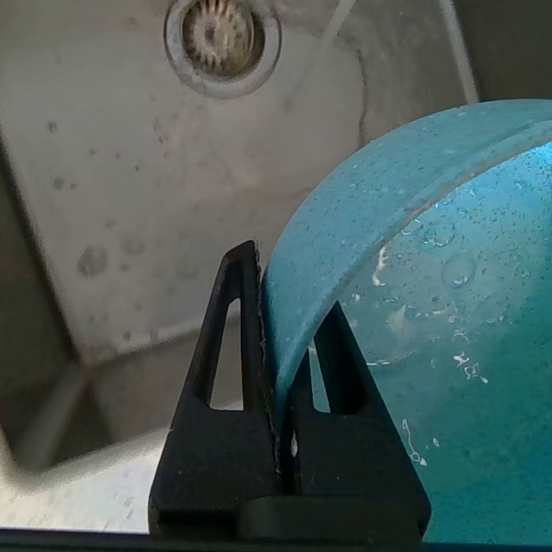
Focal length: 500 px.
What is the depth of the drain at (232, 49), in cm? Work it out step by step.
Physical size ≈ 11.8 cm
Opposite edges: (166, 49), (279, 49)
Size in pixels = 279 - 166 = 113 px
Depth = focal length · physical size / size in pixels = 500 · 11.8 / 113 = 52.2 cm
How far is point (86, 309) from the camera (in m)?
0.504
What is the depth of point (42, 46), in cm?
49.1
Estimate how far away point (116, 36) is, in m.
0.500
